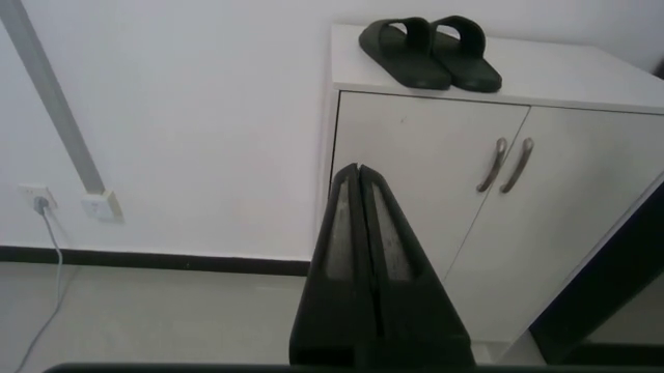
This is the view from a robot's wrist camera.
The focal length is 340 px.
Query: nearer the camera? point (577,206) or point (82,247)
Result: Should be point (577,206).
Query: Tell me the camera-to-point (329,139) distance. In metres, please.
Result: Point (329,139) sits about 0.383 m away.
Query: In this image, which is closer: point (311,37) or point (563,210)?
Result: Point (563,210), by the look of it.
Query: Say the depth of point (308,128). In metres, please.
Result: Roughly 0.659 m.
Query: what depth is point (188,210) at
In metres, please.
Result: 0.782 m, roughly.
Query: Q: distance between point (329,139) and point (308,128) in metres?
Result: Estimated: 0.285 m.
